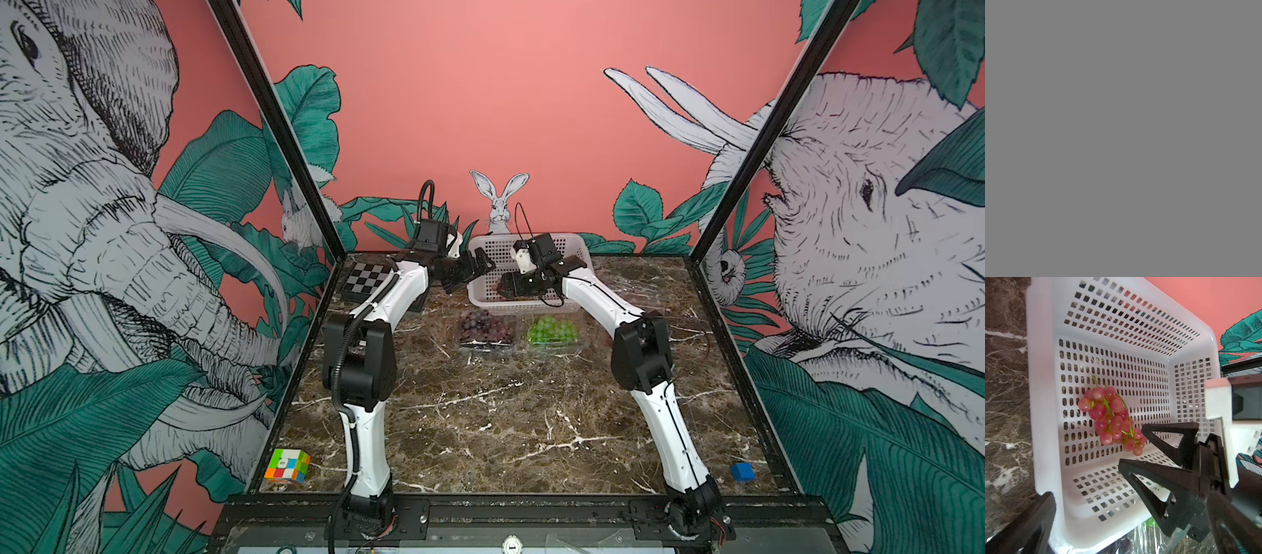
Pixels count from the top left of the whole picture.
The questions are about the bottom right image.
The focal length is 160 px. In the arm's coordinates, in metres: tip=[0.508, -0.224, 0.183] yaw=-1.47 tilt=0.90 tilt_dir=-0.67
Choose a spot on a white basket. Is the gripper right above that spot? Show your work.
White basket: pixel (1041, 397)
Where the gripper would land: (1053, 463)
Error right in the picture ≈ -0.041 m
Error up in the picture ≈ 0.062 m
Picture right, in the arm's axes = (cos(yaw), sin(yaw)) = (cos(-1.47), sin(-1.47)) = (0.101, -0.995)
Picture up, in the arm's axes = (-sin(yaw), cos(yaw)) = (0.995, 0.101)
Move = error right × picture right + error up × picture up = -0.041 × (0.101, -0.995) + 0.062 × (0.995, 0.101) = (0.058, 0.047) m
Target = tip + move = (0.508, -0.224) + (0.058, 0.047) = (0.566, -0.177) m
Distance to move = √(0.058² + 0.047²) = 0.075 m
Lined up (within 0.02 m)? 0.075 ≥ 0.02, so no
